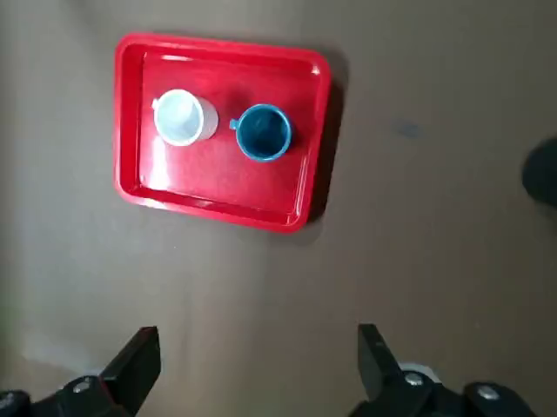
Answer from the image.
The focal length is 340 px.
Give the two-axis move, ignoring depth, that centers the gripper on the white cup @ <186, 119>. In inches, please. Answer in a sentence. -> Centering the claw on the white cup @ <186, 119> means moving it 5.4 in left and 5.9 in up.
Give the two-axis move, ignoring depth, that centers the gripper on the red tray @ <205, 178>. In inches, please. Answer in a sentence. -> Centering the claw on the red tray @ <205, 178> means moving it 4.6 in left and 2.3 in up.
distance from camera to the white cup @ <186, 119> (inches)? Answer in a sentence. -> The range from the camera to the white cup @ <186, 119> is 20.4 in.
Suppose you drive the end effector forward by 7 in. Would you still come up short of the red tray @ <205, 178>? Answer yes or no. -> yes
